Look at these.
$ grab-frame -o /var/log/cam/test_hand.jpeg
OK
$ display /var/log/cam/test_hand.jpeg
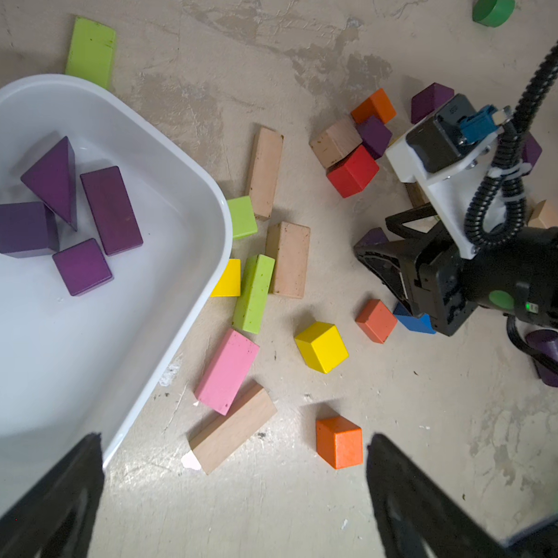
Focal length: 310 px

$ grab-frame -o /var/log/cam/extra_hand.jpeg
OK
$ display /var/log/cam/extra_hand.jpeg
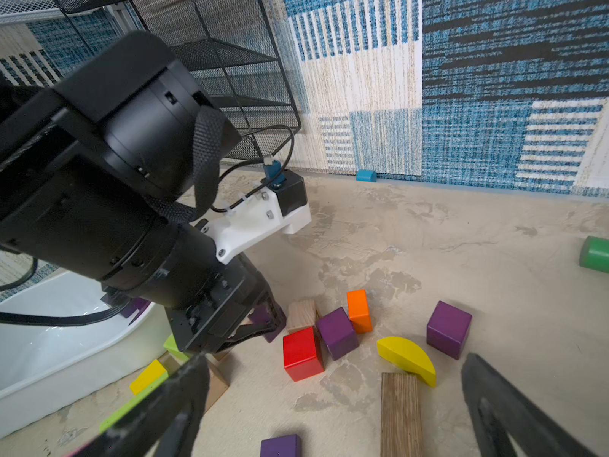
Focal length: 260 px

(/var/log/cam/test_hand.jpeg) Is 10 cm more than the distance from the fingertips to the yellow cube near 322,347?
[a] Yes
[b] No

[b] No

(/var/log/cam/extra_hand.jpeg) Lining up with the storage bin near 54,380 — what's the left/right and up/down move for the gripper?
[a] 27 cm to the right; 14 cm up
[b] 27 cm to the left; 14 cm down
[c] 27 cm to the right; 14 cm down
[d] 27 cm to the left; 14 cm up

[b] 27 cm to the left; 14 cm down

